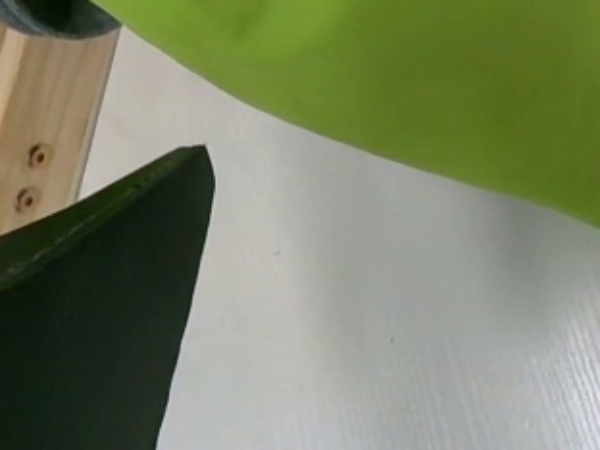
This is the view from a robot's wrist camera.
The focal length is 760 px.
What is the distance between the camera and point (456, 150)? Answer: Its depth is about 203mm.
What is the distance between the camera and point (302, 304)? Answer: Its depth is about 345mm.
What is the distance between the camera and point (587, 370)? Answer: Its depth is about 285mm.
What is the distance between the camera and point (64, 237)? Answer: Its depth is about 100mm.
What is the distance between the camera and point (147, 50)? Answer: Its depth is about 400mm.
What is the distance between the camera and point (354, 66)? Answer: Its depth is about 178mm.
